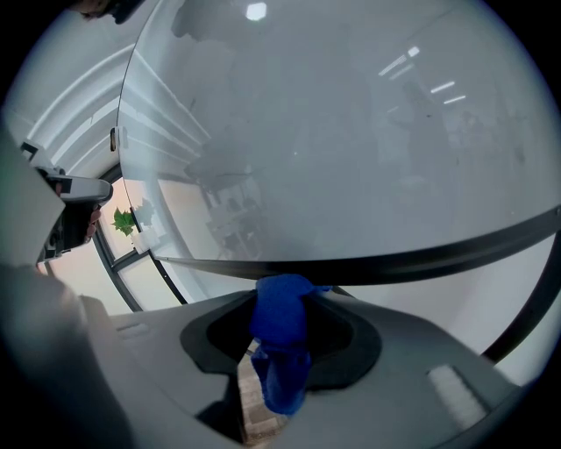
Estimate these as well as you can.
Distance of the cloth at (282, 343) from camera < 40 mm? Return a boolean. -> false
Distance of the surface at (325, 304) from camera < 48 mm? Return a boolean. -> false
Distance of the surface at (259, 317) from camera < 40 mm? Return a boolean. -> false
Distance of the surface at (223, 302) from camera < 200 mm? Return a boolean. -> true
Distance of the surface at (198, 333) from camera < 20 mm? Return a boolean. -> false
